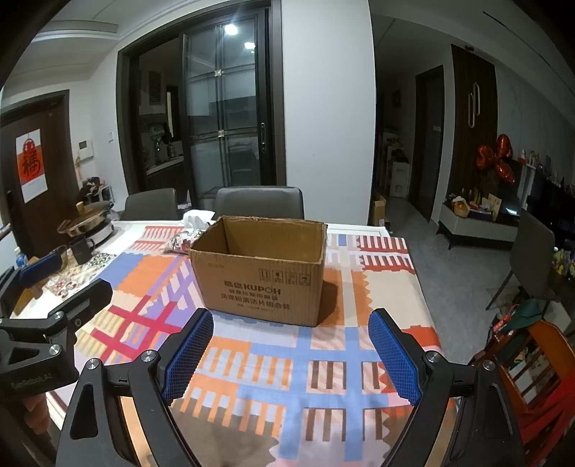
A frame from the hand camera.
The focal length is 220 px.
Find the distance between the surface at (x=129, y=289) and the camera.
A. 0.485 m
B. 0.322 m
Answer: A
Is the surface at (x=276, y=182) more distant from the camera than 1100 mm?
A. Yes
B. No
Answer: A
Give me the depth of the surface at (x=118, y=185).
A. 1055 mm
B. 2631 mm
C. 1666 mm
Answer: C
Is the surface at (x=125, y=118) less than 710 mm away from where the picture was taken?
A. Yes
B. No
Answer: B
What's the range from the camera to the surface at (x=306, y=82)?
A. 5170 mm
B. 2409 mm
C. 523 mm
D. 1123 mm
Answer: D
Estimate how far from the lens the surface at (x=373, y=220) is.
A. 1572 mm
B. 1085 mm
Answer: A
